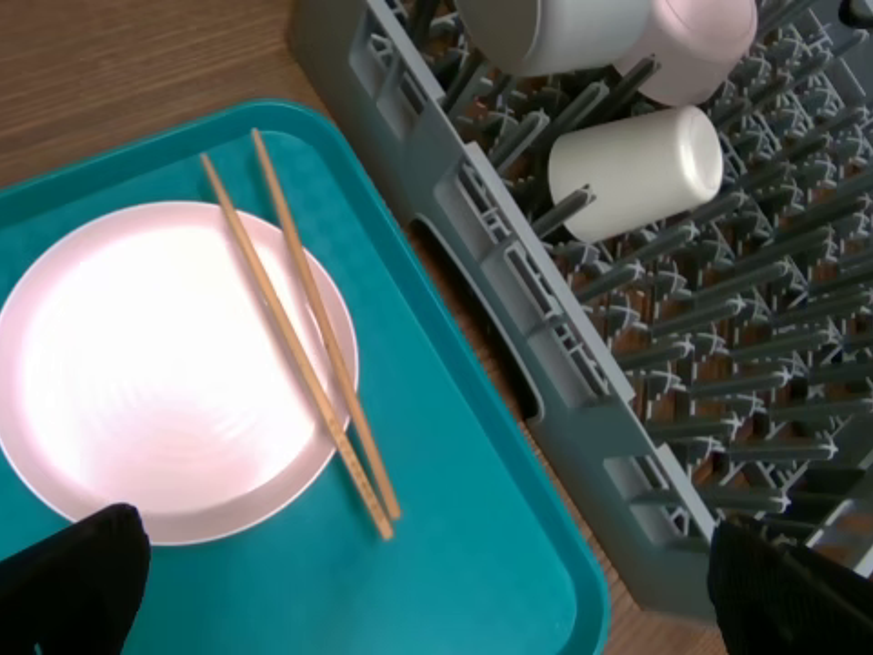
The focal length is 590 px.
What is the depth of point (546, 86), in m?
0.445
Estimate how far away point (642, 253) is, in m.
0.427
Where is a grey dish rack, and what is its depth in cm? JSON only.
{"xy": [759, 346], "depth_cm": 43.3}
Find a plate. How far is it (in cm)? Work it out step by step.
Pixel: (151, 415)
Edges: (66, 237), (211, 539)
Apparent size = √((211 - 66)² + (539 - 237)²) = 335 px
Actual size ≈ 17.8 cm
Depth = focal length · actual size / apparent size = 590 · 17.8 / 335 = 31.3 cm
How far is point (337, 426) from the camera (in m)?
0.329
